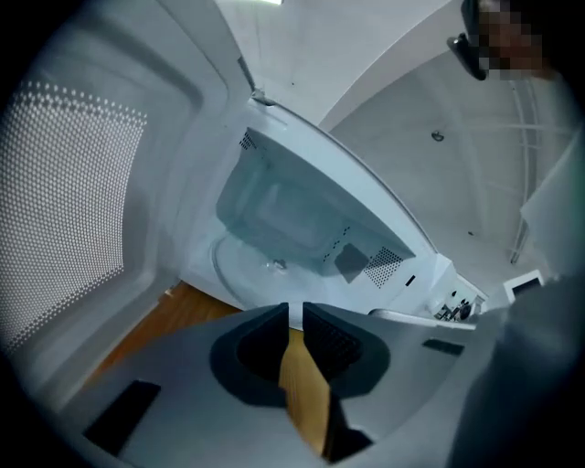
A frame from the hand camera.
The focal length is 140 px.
Prompt: Of point (327, 155) and point (245, 248), which sits deeper in the scene?
Response: point (245, 248)

Prompt: Depth order question: does point (330, 285) come after point (219, 284) going away from the camera? True or false?
Response: true

Prompt: depth from camera for point (195, 235)
Report lengths in meters. Leave out the unit.
Response: 0.134

Prompt: How far is point (234, 156) from point (327, 155)? Report lengths in meters. Leave out the unit.
Response: 0.092

Prompt: Pick the nearer of point (234, 156) and point (259, 179).
Response: point (234, 156)

